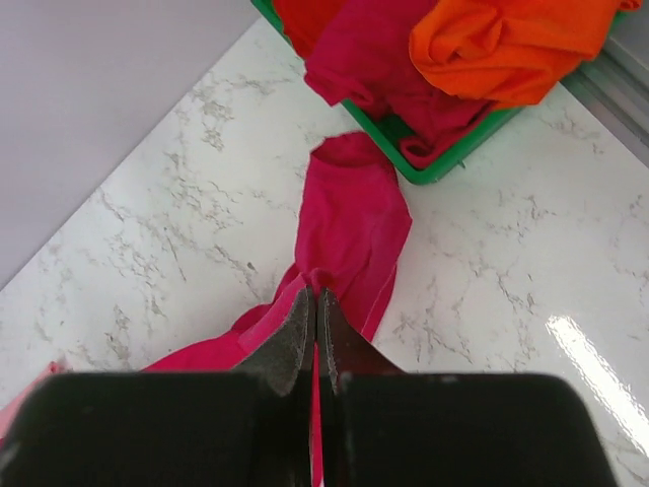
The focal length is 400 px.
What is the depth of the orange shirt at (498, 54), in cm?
28.0
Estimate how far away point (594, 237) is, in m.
0.355
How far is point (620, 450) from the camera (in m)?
0.327
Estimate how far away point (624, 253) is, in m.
0.344
